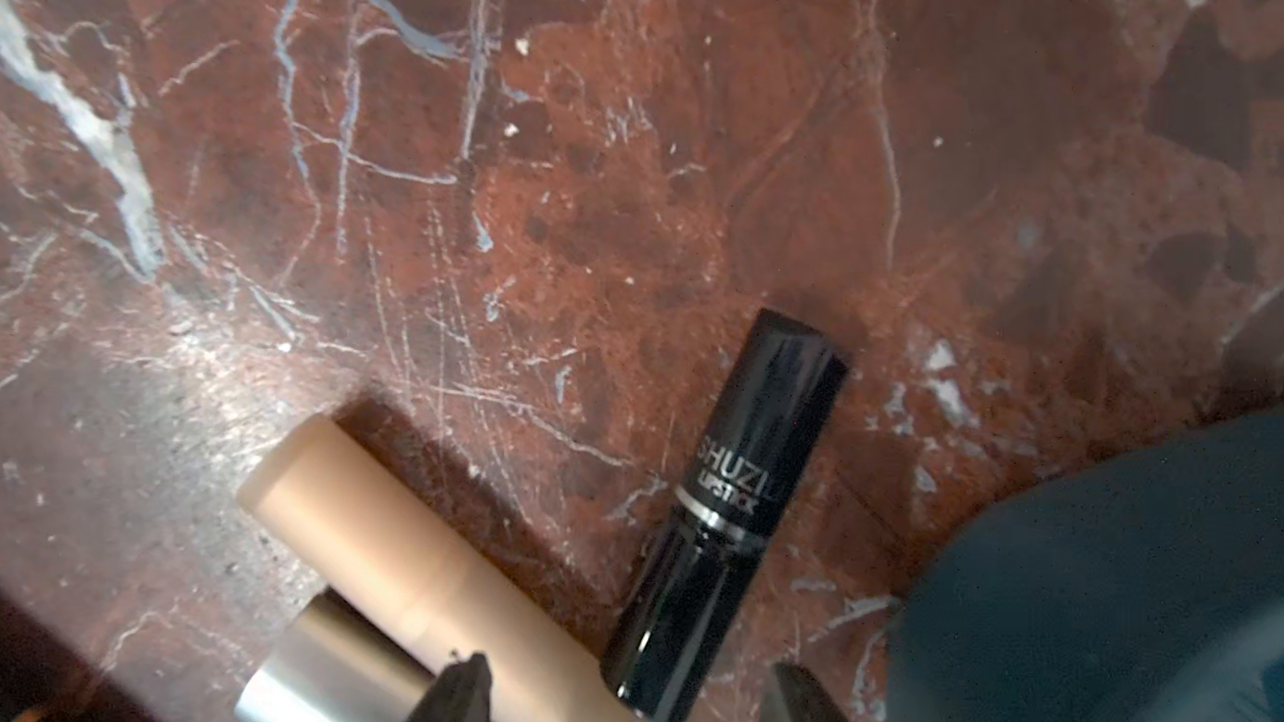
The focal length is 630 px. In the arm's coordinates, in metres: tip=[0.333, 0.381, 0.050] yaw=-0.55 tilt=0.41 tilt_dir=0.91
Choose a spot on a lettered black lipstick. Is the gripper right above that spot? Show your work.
Lettered black lipstick: at (725, 515)
Where the gripper would land: (614, 574)
Offset right in the picture ≈ 0.020 m
Offset up in the picture ≈ 0.018 m
Picture right, in the arm's axes = (cos(yaw), sin(yaw)) = (cos(-0.55), sin(-0.55)) = (0.853, -0.523)
Picture up, in the arm's axes = (-sin(yaw), cos(yaw)) = (0.523, 0.853)
Move = offset right × picture right + offset up × picture up = 0.020 × (0.853, -0.523) + 0.018 × (0.523, 0.853) = (0.026, 0.005) m
New position = tip + move = (0.333, 0.381) + (0.026, 0.005) = (0.359, 0.386) m
Length of the move = √(0.026² + 0.005²) = 0.026 m
Lined up (within 0.02 m)? 0.026 ≥ 0.02, so no
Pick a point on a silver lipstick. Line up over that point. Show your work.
Silver lipstick: at (329, 699)
Where the gripper would land: (614, 574)
Offset right in the picture ≈ -0.054 m
Offset up in the picture ≈ -0.014 m
Picture right, in the arm's axes = (cos(yaw), sin(yaw)) = (cos(-0.55), sin(-0.55)) = (0.853, -0.523)
Picture up, in the arm's axes = (-sin(yaw), cos(yaw)) = (0.523, 0.853)
Move = offset right × picture right + offset up × picture up = -0.054 × (0.853, -0.523) + (-0.014) × (0.523, 0.853) = (-0.053, 0.016) m
New position = tip + move = (0.333, 0.381) + (-0.053, 0.016) = (0.280, 0.397) m
Length of the move = √((-0.053)² + 0.016²) = 0.055 m
Already lined up (within 0.02 m)? 0.055 ≥ 0.02, so no
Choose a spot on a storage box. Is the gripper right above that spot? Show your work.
Storage box: at (1099, 592)
Where the gripper would land: (614, 574)
Offset right in the picture ≈ 0.070 m
Offset up in the picture ≈ 0.016 m, after correcting for the viewing angle (in raw pixels, the point is below the landing spot)
Picture right, in the arm's axes = (cos(yaw), sin(yaw)) = (cos(-0.55), sin(-0.55)) = (0.853, -0.523)
Picture up, in the arm's axes = (-sin(yaw), cos(yaw)) = (0.523, 0.853)
Move = offset right × picture right + offset up × picture up = 0.070 × (0.853, -0.523) + 0.016 × (0.523, 0.853) = (0.068, -0.023) m
New position = tip + move = (0.333, 0.381) + (0.068, -0.023) = (0.401, 0.358) m
Length of the move = √(0.068² + (-0.023)²) = 0.072 m
Lined up (within 0.02 m)? 0.072 ≥ 0.02, so no
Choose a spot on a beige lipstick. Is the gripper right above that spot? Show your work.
Beige lipstick: at (424, 592)
Where the gripper would land: (614, 574)
Offset right in the picture ≈ -0.036 m
Offset up in the picture ≈ 0.004 m
Picture right, in the arm's axes = (cos(yaw), sin(yaw)) = (cos(-0.55), sin(-0.55)) = (0.853, -0.523)
Picture up, in the arm's axes = (-sin(yaw), cos(yaw)) = (0.523, 0.853)
Move = offset right × picture right + offset up × picture up = -0.036 × (0.853, -0.523) + 0.004 × (0.523, 0.853) = (-0.029, 0.022) m
New position = tip + move = (0.333, 0.381) + (-0.029, 0.022) = (0.304, 0.403) m
Length of the move = √((-0.029)² + 0.022²) = 0.036 m
Lined up (within 0.02 m)? 0.036 ≥ 0.02, so no
